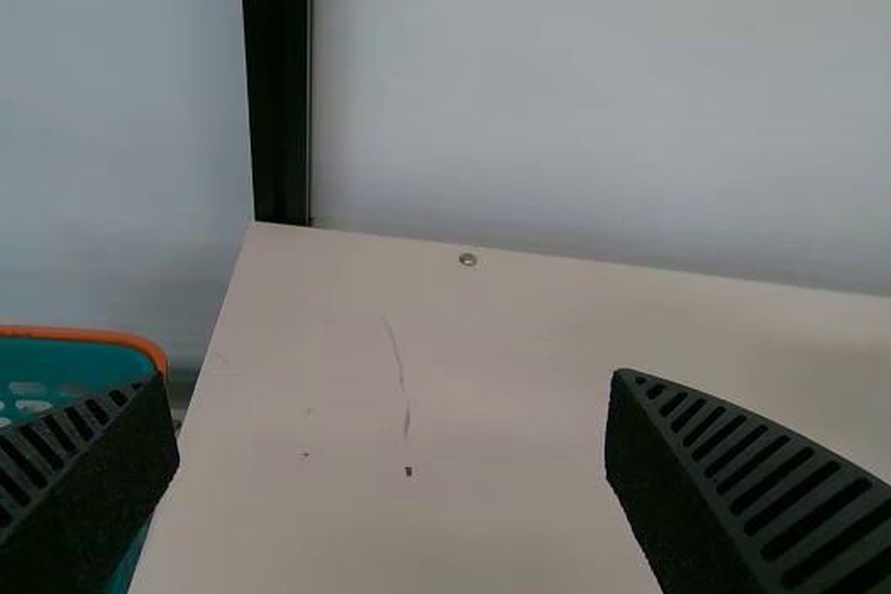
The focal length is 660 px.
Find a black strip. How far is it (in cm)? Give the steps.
Position in the image: (280, 63)
Edge pixels: (249, 105), (309, 105)
Size in the image = 309 − 249 = 60 px
Physical size ≈ 4.0 cm
Depth = focal length × physical size ÷ size in the image = 660 × 4.0 ÷ 60 = 44.0 cm
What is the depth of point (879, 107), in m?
0.50
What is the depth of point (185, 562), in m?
0.32
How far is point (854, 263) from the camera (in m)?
0.60
